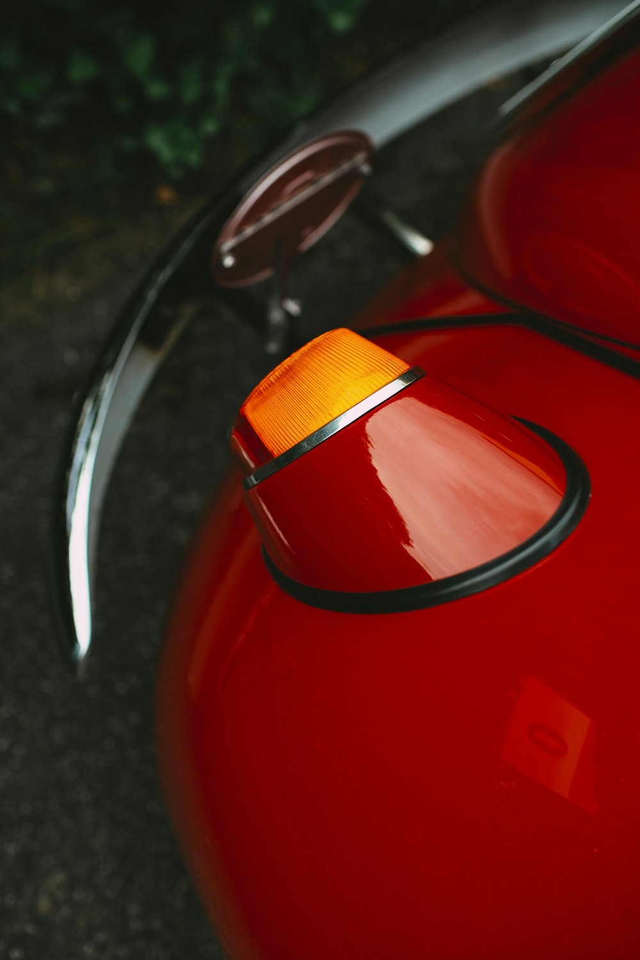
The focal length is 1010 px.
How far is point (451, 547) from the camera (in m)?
0.54
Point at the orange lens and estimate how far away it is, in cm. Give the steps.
Pixel: (317, 387)
Edge pixels: (251, 425), (386, 351)
Span in pixels = sqrt((386 - 251)^2 + (425 - 351)^2) = 154 px
Real span ≈ 8.5 cm
Distance = focal length * real span / span in pixels = 1010 * 8.5 / 154 = 55.7 cm
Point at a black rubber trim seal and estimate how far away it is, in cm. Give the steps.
Pixel: (469, 576)
Edge pixels: (308, 605), (590, 495)
Span in pixels = sqrt((590 - 308)^2 + (605 - 495)^2) = 303 px
Real span ≈ 16.6 cm
Distance = focal length * real span / span in pixels = 1010 * 16.6 / 303 = 55.3 cm
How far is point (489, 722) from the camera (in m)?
0.53
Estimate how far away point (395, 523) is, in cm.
54.2
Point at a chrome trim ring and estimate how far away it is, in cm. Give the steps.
Pixel: (333, 426)
Edge pixels: (243, 486), (423, 370)
Span in pixels = sqrt((423 - 243)^2 + (486 - 370)^2) = 214 px
Real span ≈ 11.5 cm
Distance = focal length * real span / span in pixels = 1010 * 11.5 / 214 = 54.3 cm
